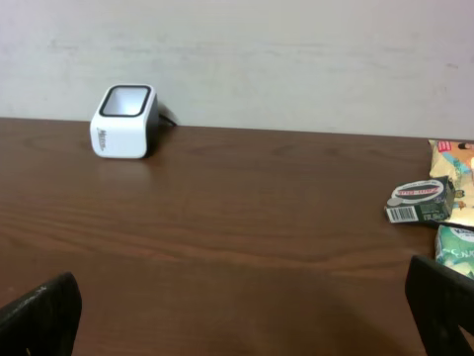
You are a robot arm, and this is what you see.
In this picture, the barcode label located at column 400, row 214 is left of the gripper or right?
Right.
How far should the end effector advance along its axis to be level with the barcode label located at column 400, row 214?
About 24.2 centimeters.
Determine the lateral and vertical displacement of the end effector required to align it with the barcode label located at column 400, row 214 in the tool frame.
Right by 18.7 centimeters; down by 11.8 centimeters.
